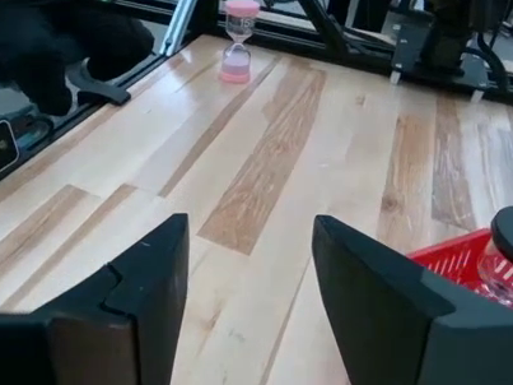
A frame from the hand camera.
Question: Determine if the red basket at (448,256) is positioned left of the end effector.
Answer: No.

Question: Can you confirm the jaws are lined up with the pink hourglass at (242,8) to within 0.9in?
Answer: No.

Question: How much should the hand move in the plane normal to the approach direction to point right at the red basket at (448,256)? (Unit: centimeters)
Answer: Go 14.4cm to the right and 9.8cm down.

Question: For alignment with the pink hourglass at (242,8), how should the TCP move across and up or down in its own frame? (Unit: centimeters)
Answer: It's 2.5cm to the right and 5.2cm up.

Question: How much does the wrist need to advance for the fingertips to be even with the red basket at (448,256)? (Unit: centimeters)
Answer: Approximately 13.5cm.

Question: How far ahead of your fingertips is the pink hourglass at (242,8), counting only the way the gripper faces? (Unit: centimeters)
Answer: 43.9cm or so.

